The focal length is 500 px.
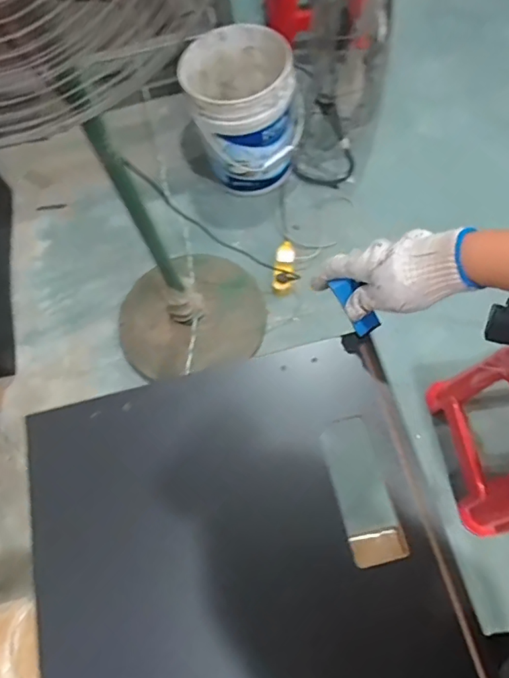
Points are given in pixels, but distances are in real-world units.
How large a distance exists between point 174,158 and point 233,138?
16.66 inches

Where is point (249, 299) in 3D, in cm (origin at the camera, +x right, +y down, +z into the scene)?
(-1.5, -11.7, 148.2)

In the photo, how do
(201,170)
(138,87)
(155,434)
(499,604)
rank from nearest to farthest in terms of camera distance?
(155,434) < (499,604) < (138,87) < (201,170)

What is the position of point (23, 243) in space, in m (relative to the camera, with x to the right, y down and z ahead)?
(-0.751, -0.311, 1.621)

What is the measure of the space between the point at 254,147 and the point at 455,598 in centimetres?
133.1

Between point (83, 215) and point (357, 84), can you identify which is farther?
point (83, 215)

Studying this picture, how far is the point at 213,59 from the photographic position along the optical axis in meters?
1.477

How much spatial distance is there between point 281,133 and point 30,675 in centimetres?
139.6

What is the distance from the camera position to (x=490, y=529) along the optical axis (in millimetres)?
1167

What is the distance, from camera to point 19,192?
172.7cm

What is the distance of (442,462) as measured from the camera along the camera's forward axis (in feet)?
4.110

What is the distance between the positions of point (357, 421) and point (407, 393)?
3.119ft

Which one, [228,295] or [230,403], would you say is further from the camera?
[228,295]

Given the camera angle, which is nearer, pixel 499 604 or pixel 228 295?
pixel 499 604

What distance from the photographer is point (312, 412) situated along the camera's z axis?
0.498 m

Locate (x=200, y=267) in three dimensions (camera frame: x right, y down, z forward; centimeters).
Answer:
(-16.1, -21.2, 148.8)

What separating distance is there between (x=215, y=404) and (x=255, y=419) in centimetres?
4.3

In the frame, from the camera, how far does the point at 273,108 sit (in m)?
1.387

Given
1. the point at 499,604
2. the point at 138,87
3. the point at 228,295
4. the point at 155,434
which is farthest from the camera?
the point at 138,87

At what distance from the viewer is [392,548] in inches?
17.14

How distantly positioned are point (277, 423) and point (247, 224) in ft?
3.934

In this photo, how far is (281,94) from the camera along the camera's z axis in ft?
4.475

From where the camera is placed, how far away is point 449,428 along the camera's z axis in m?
1.230
